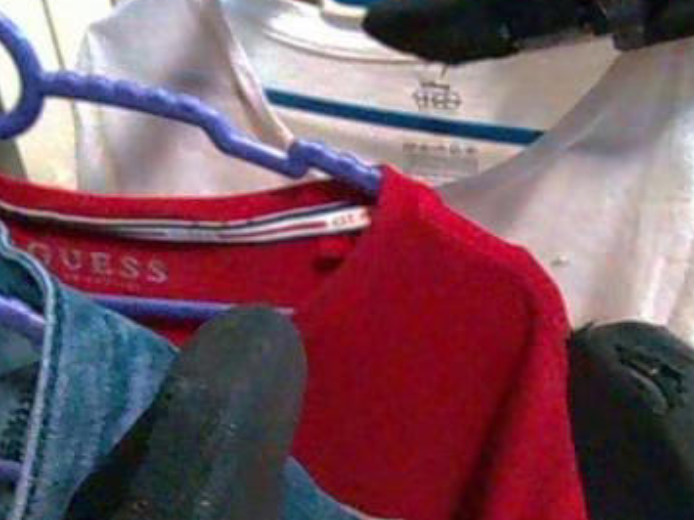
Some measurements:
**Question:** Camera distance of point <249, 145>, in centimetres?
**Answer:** 22.2cm

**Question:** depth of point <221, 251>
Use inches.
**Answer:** 9.9in

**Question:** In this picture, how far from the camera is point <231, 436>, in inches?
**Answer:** 2.8in

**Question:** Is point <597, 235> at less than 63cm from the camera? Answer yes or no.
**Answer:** Yes

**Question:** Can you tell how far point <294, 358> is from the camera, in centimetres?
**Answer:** 9.7cm

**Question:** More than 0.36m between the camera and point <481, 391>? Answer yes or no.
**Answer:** No

